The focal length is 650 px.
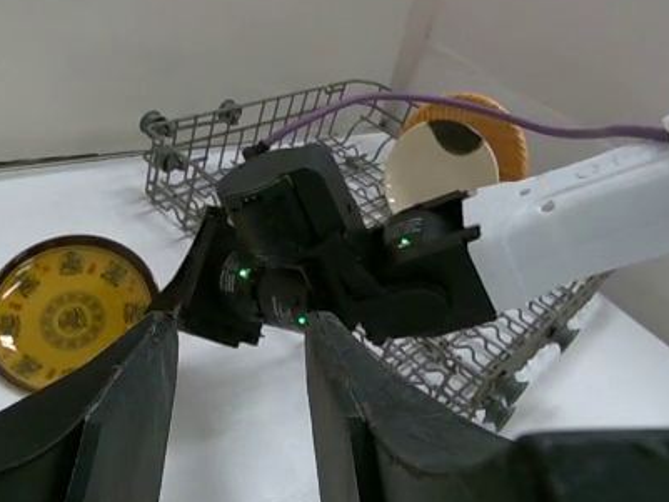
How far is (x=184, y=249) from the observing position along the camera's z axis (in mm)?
688

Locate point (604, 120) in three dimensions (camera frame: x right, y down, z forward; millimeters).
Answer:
(345, -167, 878)

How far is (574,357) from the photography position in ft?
2.440

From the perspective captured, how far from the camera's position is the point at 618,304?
901 millimetres

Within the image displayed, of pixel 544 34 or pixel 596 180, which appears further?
pixel 544 34

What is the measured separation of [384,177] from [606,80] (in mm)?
303

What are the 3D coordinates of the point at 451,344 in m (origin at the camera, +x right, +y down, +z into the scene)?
(0.118, 0.096, 0.686)

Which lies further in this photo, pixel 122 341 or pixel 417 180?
pixel 417 180

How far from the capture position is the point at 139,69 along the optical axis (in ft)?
2.565

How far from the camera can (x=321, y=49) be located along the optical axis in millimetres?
953

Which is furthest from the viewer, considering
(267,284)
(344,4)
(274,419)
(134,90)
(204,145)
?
(344,4)

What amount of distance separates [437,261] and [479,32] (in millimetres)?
702

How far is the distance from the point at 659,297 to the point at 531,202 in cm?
57.8

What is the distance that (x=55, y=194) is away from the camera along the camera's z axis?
0.698 metres

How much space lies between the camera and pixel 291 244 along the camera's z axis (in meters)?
0.389

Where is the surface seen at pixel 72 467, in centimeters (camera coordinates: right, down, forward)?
(-2.9, 2.4, 6.8)

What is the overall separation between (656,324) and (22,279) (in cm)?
75.5

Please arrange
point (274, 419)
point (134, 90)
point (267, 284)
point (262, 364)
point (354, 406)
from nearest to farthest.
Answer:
point (354, 406)
point (267, 284)
point (274, 419)
point (262, 364)
point (134, 90)

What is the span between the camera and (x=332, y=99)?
0.973 meters

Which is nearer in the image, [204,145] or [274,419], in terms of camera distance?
[274,419]

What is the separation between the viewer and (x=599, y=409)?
2.248ft

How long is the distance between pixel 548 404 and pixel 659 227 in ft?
1.169

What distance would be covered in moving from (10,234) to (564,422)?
1.889 ft
